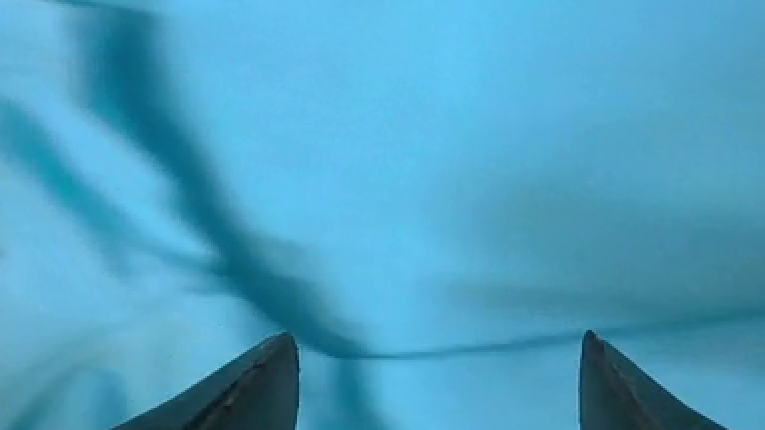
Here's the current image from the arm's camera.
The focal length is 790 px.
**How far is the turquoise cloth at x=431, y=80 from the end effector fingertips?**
Close to 2.8in.

